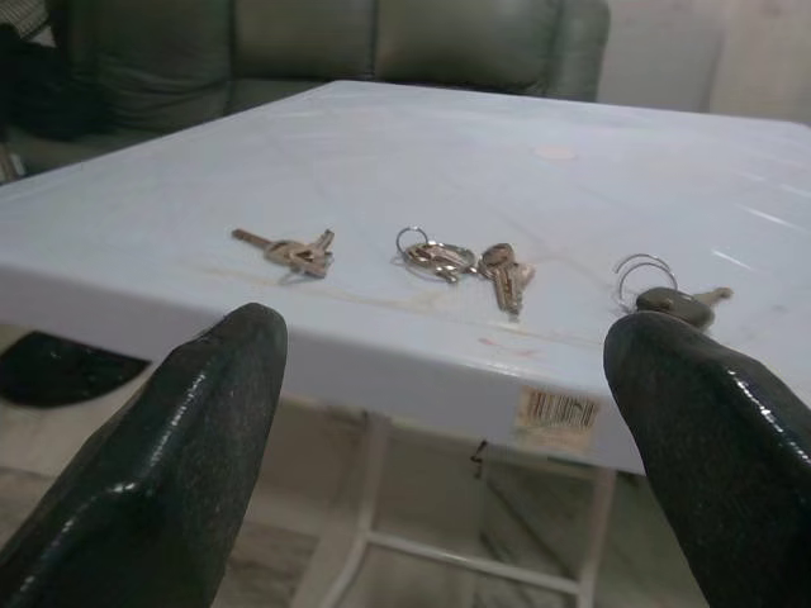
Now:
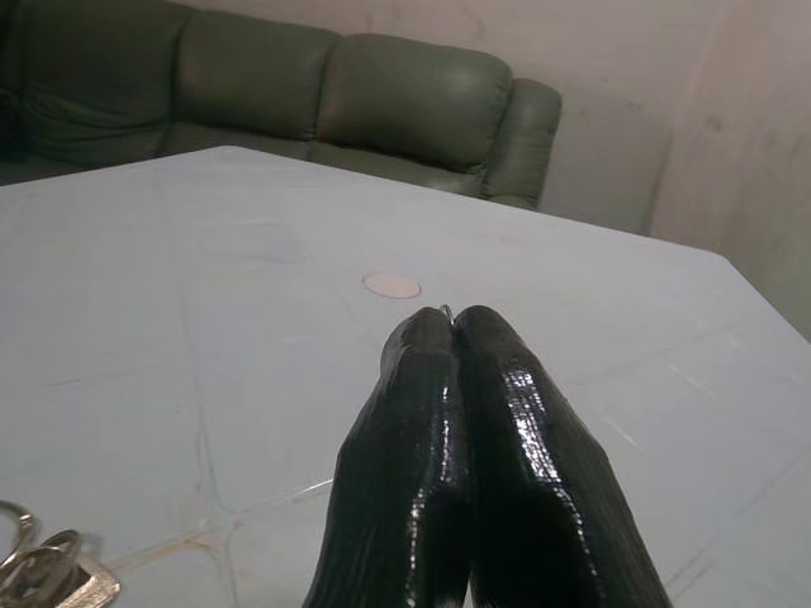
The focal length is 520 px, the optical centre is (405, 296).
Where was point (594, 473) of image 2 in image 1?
on the gripper
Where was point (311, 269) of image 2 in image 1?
[487, 147]
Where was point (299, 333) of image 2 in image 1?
[517, 179]
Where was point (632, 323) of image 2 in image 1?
[748, 166]
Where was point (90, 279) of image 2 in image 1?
[351, 159]
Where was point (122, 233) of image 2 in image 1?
[337, 136]
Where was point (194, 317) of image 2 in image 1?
[441, 174]
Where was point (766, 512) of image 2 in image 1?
out of view
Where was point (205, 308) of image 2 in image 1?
[442, 169]
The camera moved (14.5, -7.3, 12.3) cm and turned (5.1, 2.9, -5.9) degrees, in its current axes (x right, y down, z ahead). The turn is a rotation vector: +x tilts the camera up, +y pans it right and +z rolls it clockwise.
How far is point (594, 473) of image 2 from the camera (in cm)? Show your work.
In image 1: it moves with the camera, so can't triangulate
Depth ~ 6.2 cm
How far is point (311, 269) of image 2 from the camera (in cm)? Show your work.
In image 1: (487, 147)
Lens distortion: small
Without the rotation = (487, 147) rotated by (-5.1, -2.9, 5.9) degrees = (471, 204)
Disparity in x = 471 - 311 = 160 px
Pixels from centre = 471 - 405 = 66 px
Depth = (focal length * move right - pixels from centre * move ahead) / disparity = (520 * 14.5 - 66 * 12.3) / 160 = (7540 - 811.8) / 160 = 6728.2 / 160 = 42.1 cm
